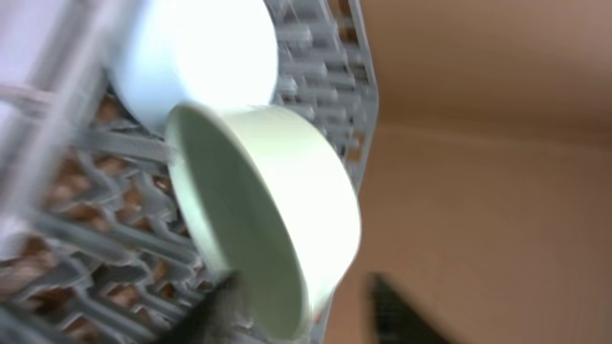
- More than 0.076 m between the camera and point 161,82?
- yes
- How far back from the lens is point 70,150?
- 0.190 m
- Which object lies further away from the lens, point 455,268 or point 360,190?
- point 360,190
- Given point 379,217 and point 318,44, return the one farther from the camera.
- point 379,217
